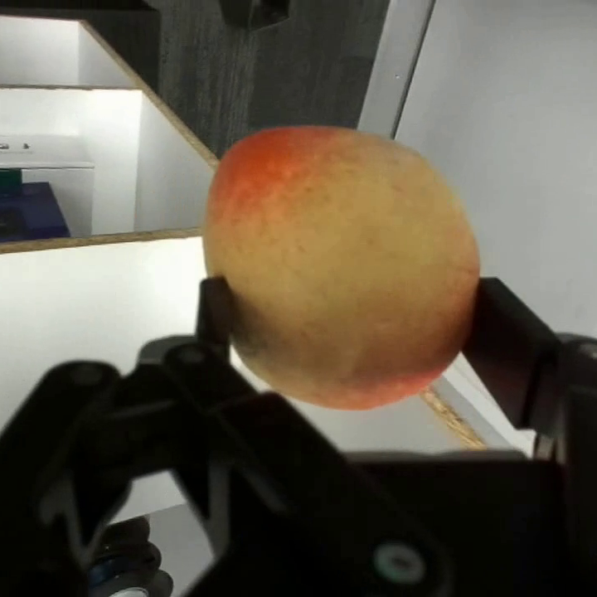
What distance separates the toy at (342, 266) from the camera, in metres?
0.145 m
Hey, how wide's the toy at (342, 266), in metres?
0.072 m
